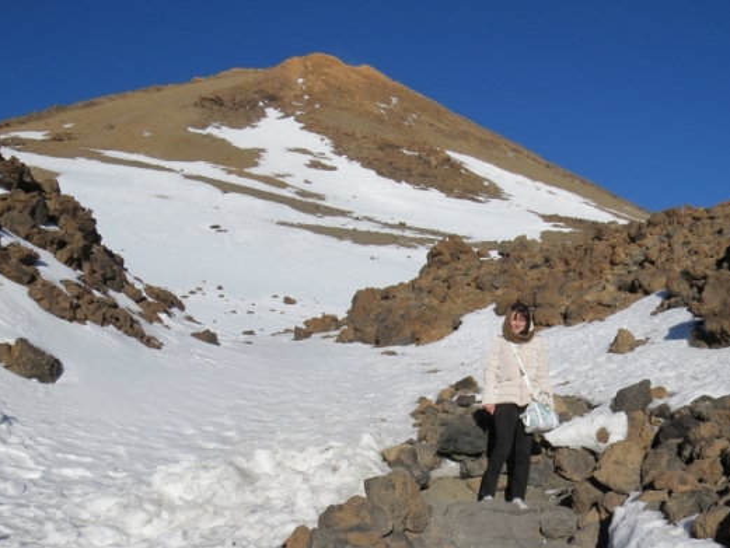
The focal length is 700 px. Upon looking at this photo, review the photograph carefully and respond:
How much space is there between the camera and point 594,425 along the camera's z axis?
7353mm

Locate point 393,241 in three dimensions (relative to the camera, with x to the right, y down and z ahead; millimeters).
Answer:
(1549, -1690, 37702)

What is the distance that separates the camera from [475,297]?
19081 mm

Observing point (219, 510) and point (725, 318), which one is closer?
point (219, 510)

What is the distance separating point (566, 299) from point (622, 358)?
5.53 m

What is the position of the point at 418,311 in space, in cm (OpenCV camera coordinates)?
(141, 100, 1830)

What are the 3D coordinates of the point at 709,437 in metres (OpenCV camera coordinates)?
(3.19, 1.52, 6.14)

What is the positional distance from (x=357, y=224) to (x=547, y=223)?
1839 cm

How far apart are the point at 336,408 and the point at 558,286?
8243mm

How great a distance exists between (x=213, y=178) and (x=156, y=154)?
1943cm

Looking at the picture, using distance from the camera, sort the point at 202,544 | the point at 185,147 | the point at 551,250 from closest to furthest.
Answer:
the point at 202,544
the point at 551,250
the point at 185,147

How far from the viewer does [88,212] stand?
19.9m

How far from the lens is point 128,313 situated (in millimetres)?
14946

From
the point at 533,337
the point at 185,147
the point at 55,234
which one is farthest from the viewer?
the point at 185,147

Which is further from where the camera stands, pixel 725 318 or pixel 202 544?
pixel 725 318

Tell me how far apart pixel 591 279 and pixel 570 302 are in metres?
1.18

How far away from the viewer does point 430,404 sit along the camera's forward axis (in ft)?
32.1

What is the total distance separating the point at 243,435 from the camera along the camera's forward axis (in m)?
9.38

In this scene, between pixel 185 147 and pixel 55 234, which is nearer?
pixel 55 234

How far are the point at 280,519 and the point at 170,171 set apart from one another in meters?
52.6

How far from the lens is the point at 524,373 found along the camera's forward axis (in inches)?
259

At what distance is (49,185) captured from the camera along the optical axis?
19.8 metres

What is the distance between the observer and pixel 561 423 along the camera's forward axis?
7920 mm
